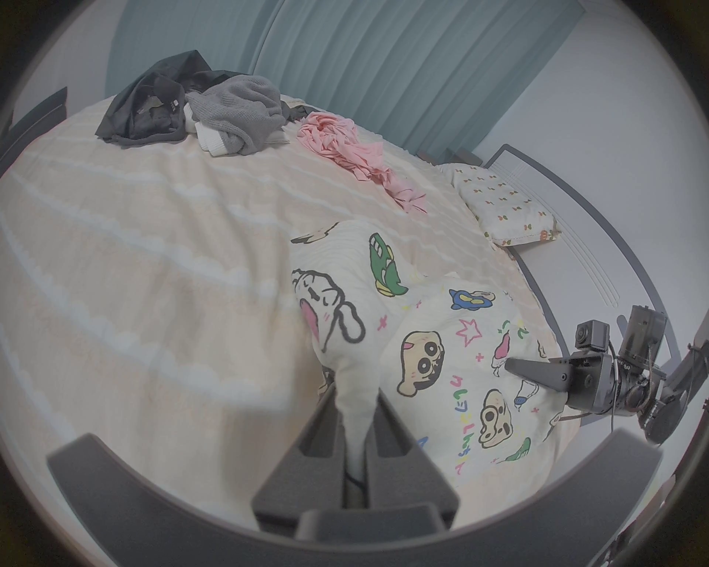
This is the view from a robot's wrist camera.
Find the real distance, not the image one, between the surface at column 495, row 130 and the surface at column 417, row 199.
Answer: 1.440 meters.
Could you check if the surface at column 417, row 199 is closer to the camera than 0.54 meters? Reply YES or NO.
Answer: YES.
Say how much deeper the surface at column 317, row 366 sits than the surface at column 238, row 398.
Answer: 0.035 meters.
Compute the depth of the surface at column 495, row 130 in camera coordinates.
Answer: 0.979 meters.
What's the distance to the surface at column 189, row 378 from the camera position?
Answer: 0.085 meters.
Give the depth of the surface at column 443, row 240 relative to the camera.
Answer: 0.364 meters.
